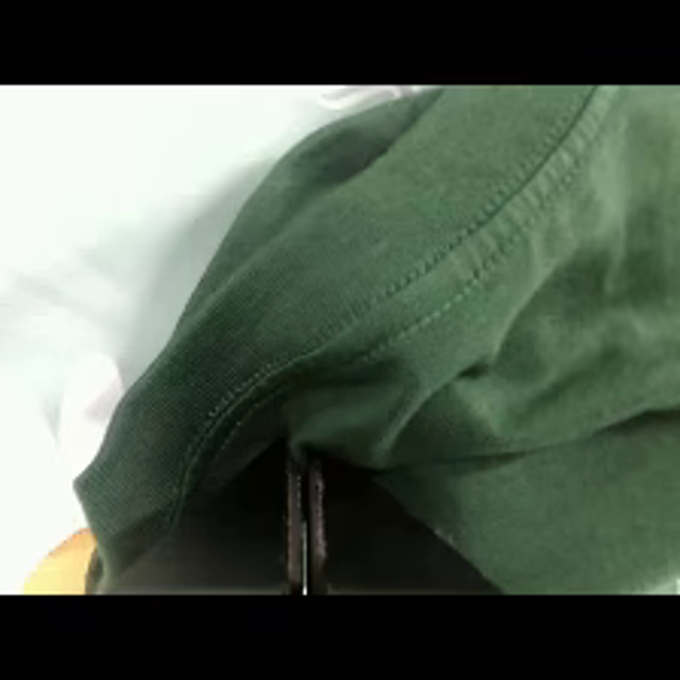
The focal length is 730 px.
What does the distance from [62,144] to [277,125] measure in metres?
0.048

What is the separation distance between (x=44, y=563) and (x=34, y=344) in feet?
0.169

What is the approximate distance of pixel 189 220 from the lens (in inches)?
6.04

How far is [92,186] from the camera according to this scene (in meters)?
0.138

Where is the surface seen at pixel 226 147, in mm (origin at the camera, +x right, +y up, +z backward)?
(-19, 43, -152)

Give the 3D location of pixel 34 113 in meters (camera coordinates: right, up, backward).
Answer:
(-0.049, 0.041, -0.126)

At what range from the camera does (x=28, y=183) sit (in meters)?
0.130

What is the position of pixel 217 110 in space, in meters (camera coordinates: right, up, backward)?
(-0.020, 0.049, -0.148)

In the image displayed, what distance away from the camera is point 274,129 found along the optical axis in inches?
6.23

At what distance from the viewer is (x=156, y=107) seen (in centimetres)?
14.0

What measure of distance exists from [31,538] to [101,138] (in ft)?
0.281

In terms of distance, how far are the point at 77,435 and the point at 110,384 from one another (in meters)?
0.013

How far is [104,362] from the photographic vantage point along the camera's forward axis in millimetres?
153

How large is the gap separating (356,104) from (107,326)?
7.6cm

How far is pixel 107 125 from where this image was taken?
13.5 cm

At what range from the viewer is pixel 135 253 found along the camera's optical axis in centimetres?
14.8

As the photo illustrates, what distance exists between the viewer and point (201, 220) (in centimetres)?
15.5
